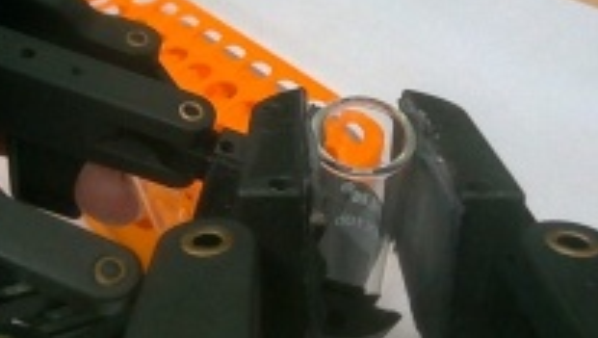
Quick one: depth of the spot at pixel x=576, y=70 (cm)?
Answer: 38 cm
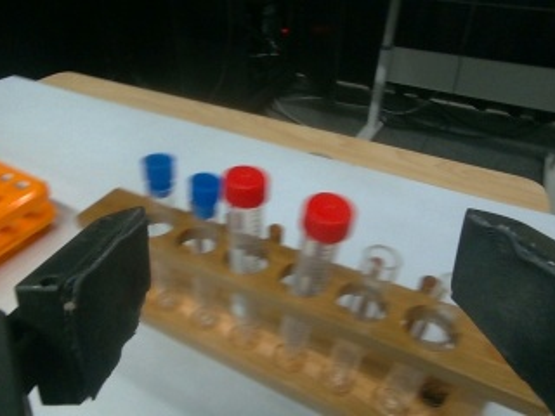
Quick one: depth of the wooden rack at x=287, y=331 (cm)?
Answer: 21 cm
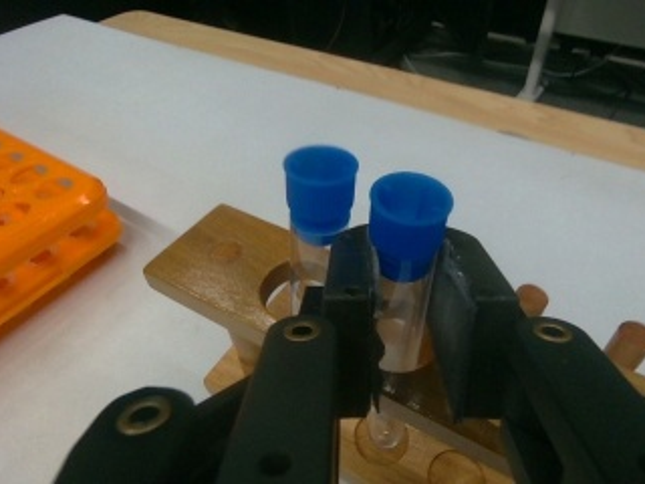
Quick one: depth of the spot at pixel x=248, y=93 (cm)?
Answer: 39 cm
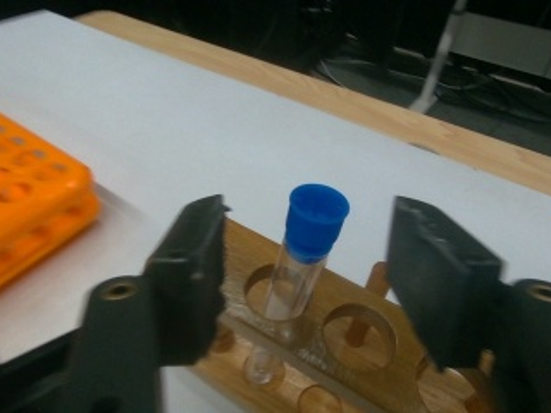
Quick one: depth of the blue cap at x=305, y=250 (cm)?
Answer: 11 cm
